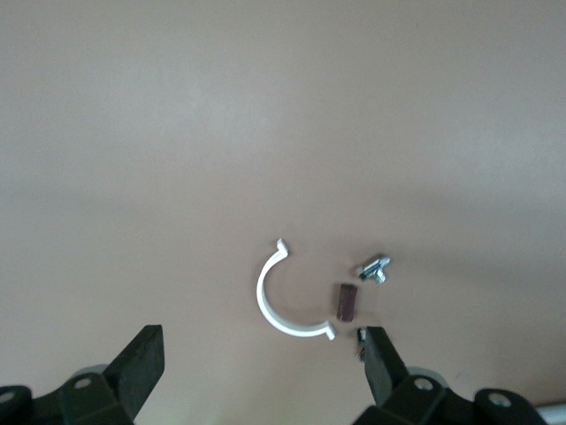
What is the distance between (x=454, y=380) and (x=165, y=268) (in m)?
0.572

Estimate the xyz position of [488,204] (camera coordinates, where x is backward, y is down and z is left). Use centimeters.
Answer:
(-56.3, -1.9, -33.5)

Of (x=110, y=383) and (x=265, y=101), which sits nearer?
(x=110, y=383)

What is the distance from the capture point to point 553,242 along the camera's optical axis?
566 mm

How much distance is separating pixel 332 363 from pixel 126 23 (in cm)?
69.3

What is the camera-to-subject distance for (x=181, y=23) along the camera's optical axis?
549mm

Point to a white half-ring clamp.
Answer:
(264,305)

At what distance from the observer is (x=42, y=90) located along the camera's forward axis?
1.933 feet

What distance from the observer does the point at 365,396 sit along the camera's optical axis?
65.0 cm

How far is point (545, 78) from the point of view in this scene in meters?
0.519

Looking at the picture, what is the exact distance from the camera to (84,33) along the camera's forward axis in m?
0.565

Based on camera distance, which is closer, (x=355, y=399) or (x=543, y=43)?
(x=543, y=43)

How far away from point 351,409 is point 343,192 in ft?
1.384

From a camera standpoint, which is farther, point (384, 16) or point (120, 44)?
point (120, 44)

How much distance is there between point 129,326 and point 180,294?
129mm

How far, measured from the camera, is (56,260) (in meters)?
0.651

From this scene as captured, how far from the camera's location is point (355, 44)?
1.750 ft

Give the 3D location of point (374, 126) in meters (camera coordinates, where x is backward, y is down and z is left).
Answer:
(-0.555, -0.146, -0.144)
